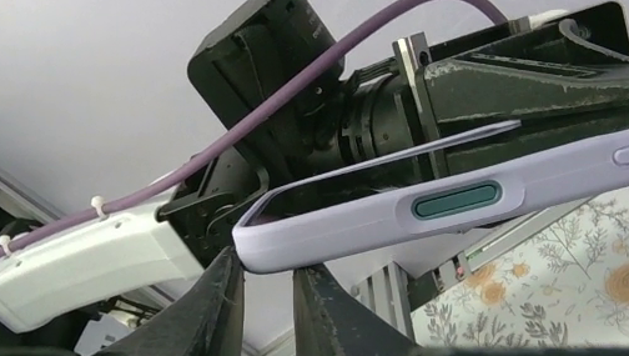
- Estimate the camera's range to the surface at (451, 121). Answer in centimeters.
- Roughly 19.9 cm from the viewpoint.
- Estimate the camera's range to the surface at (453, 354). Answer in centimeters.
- Roughly 3.5 cm from the viewpoint.
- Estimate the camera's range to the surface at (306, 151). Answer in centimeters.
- Roughly 27.9 cm from the viewpoint.
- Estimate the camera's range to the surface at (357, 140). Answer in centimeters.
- Roughly 26.3 cm from the viewpoint.
